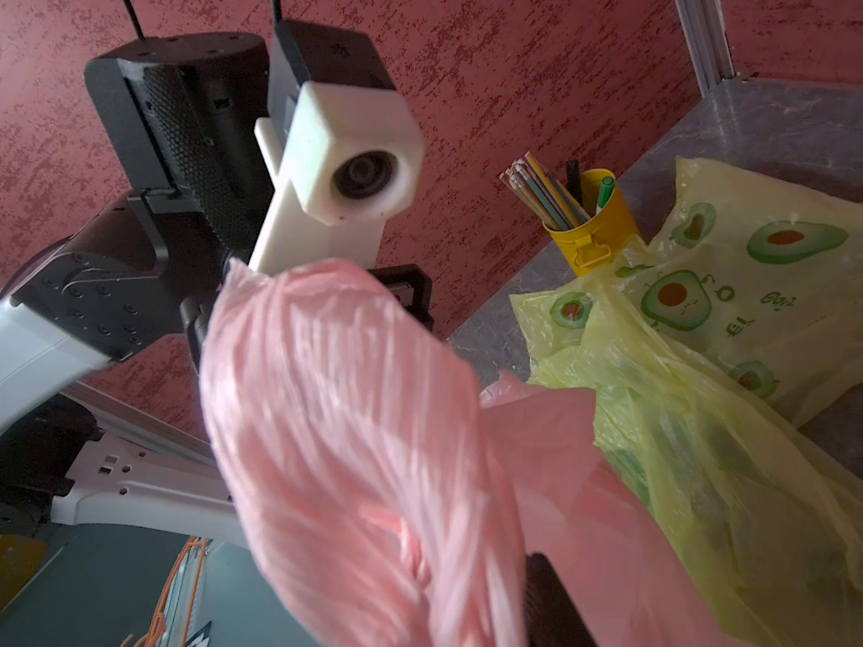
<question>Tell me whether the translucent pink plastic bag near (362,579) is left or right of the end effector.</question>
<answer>I'm going with left.</answer>
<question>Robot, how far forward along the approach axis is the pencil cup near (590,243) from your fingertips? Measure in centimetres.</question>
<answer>40.9 centimetres forward.</answer>
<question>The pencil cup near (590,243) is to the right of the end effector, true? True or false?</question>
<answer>true</answer>
